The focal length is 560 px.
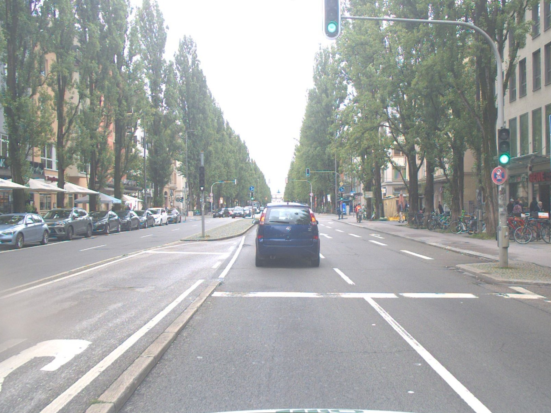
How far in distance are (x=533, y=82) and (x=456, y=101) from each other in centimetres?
1393

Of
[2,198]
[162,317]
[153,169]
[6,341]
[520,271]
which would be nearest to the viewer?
[6,341]

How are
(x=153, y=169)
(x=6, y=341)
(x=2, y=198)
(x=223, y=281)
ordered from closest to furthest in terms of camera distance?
(x=6, y=341) → (x=223, y=281) → (x=2, y=198) → (x=153, y=169)

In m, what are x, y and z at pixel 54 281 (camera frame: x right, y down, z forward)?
(-4.35, 1.41, 11.12)

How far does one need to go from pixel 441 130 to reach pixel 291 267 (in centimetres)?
2096

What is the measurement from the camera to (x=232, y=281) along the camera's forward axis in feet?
37.0

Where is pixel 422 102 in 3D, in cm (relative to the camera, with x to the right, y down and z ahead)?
(902, -607, 3386)

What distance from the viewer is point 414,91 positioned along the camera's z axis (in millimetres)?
33641

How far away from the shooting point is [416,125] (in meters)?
34.4

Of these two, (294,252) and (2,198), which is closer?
(294,252)

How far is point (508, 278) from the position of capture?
37.1 feet

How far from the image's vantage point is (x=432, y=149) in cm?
3302

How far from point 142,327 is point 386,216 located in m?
49.6

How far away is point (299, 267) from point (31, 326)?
8046 mm

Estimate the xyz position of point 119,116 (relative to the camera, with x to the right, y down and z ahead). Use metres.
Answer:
(-15.12, -8.30, 54.40)

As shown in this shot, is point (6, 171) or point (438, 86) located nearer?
point (438, 86)

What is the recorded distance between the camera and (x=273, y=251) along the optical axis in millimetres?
13602

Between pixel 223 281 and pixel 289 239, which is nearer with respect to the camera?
pixel 223 281

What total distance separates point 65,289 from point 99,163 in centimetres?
4141

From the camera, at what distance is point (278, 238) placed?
44.7 feet

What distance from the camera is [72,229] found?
95.6 feet

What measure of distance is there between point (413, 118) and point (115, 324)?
3398 centimetres

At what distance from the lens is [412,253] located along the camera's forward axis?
18.1 metres
